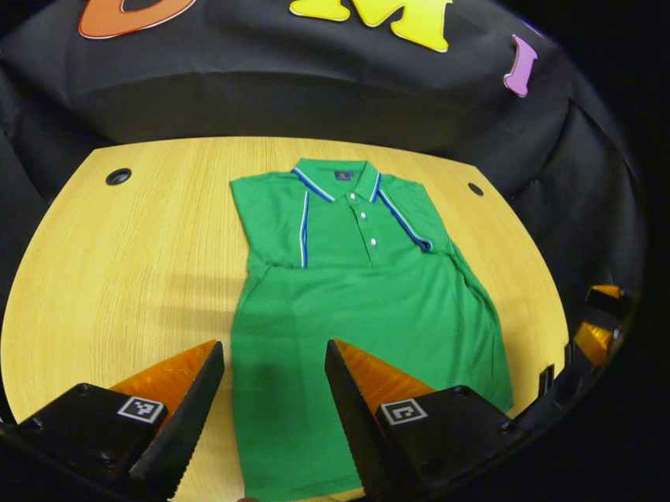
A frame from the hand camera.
(1) Give the depth of the green polo shirt at (362,313) relative to the camera. I need it in inches.
Solution: 10.8
(2) how far is it the green polo shirt at (362,313) to the light wooden table at (120,274)
I need it in inches.
Solution: 11.6
(3) Compute the depth of the light wooden table at (120,274) in camera coordinates. I need it in inches.
Solution: 8.5
(4) Need to know the nearer one: the spot at pixel (321,109) or the spot at pixel (77,292).
Solution: spot at pixel (77,292)
(5) i need the depth for the spot at pixel (99,167)
I need it in inches.
Solution: 12.1
(6) Say which is more distant from the camera: the spot at pixel (434,215) or the spot at pixel (418,318).
Solution: spot at pixel (434,215)
(7) Range to the spot at pixel (207,98)? I need it in inches.
Solution: 13.7
